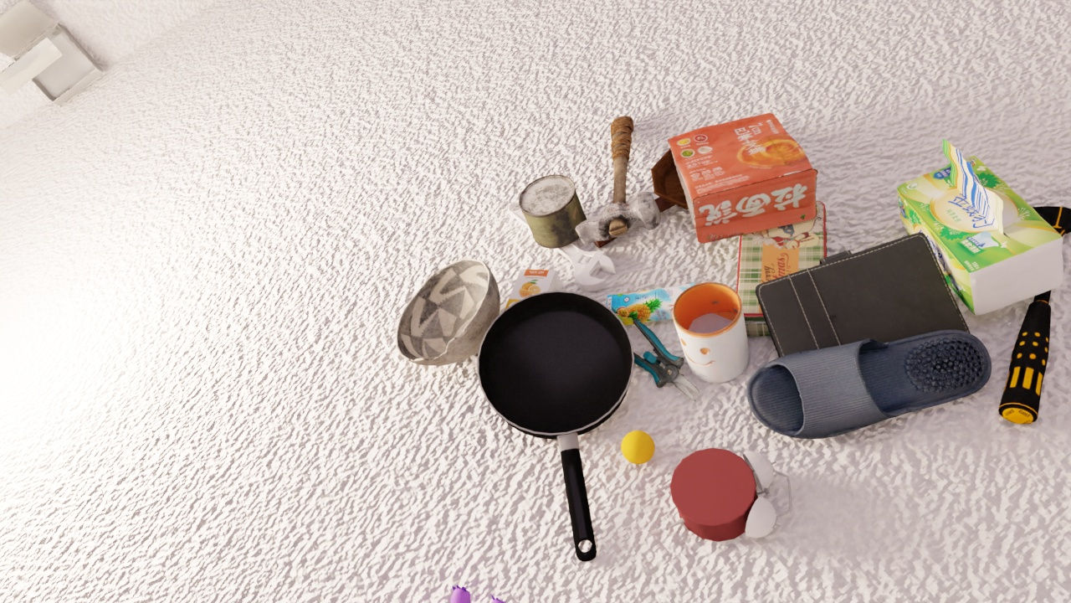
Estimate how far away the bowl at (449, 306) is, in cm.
111.6
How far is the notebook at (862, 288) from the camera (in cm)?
90.7
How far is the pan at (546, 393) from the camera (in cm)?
97.0
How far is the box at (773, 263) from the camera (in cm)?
102.0
